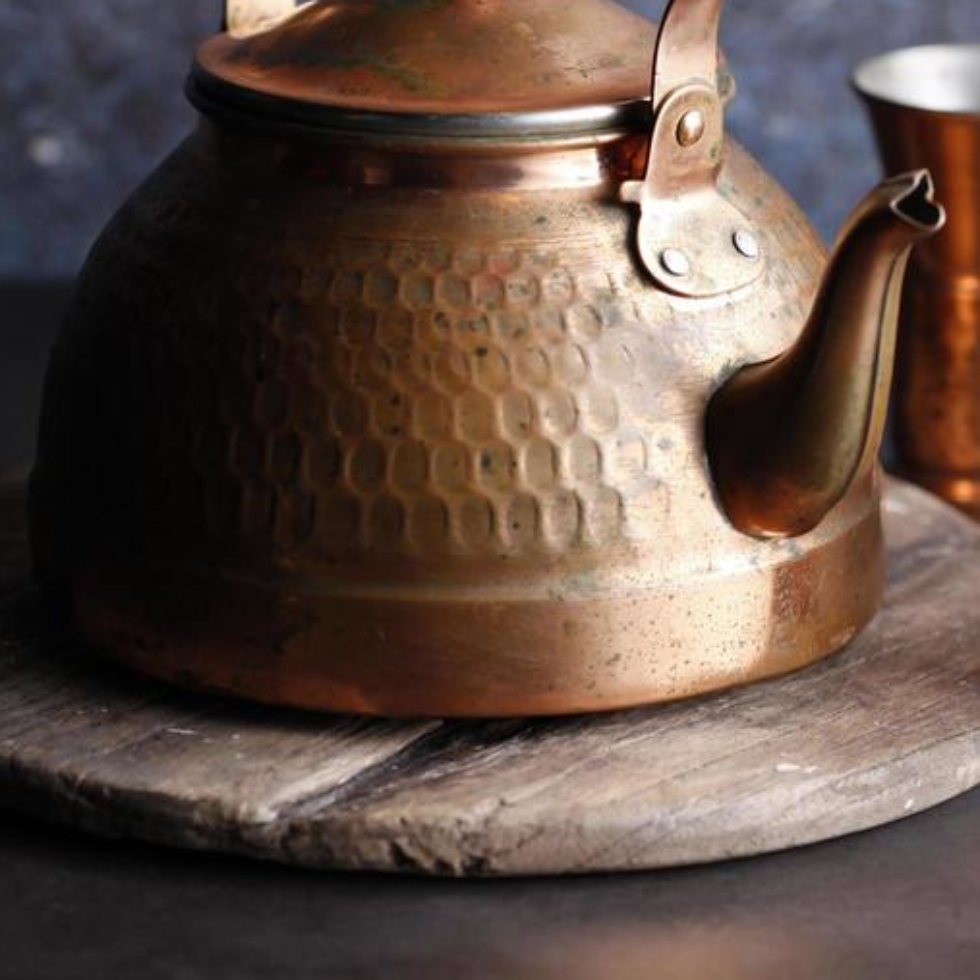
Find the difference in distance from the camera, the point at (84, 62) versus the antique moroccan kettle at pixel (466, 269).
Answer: about 45.0 cm
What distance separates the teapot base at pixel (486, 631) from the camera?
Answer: about 86.2 cm
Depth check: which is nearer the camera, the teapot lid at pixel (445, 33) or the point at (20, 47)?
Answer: the teapot lid at pixel (445, 33)
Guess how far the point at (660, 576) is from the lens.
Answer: about 87.2 cm
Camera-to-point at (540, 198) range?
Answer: about 88.6 cm
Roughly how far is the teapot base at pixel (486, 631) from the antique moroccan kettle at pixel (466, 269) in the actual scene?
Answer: about 7.7 cm
